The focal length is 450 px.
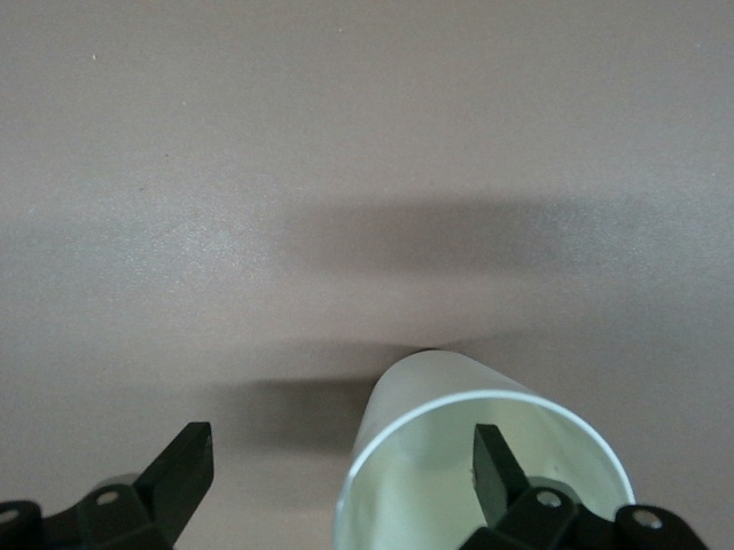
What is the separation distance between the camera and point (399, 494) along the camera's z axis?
0.184 metres

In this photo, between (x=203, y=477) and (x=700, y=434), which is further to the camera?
(x=700, y=434)

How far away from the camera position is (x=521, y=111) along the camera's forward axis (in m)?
0.184

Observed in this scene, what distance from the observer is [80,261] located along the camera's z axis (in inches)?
7.24

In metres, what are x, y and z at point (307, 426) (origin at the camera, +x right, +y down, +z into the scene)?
(-0.027, 0.064, 0.193)

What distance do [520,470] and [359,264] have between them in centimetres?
10.0

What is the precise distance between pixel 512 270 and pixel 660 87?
98 mm

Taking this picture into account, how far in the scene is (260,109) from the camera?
0.181 meters

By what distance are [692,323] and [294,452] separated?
18.4 centimetres

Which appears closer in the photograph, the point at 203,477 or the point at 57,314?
the point at 203,477

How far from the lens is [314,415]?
0.193m

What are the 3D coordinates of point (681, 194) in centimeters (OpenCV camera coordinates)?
(13.3, -3.7, 18.9)

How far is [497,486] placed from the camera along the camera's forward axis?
0.121 metres

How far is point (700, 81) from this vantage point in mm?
185

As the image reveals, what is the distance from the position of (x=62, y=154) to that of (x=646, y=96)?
9.55 inches

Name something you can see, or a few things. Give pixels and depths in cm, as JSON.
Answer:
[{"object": "cup", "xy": [423, 481], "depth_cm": 19.4}]

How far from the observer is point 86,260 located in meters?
0.184
